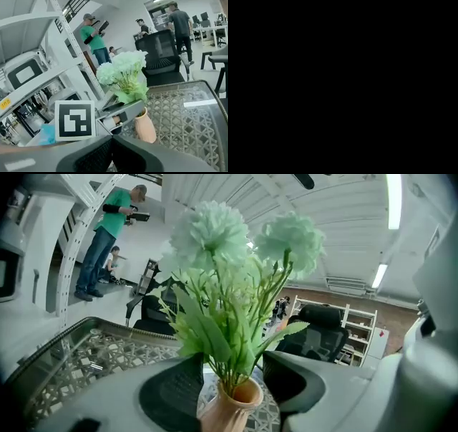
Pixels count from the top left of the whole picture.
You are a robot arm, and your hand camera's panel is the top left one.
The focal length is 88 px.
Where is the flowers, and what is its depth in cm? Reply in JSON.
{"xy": [125, 71], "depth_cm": 18.6}
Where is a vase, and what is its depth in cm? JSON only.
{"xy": [145, 127], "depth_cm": 23.1}
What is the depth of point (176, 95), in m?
0.394
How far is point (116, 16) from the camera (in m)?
3.335
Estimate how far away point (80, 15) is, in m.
2.758
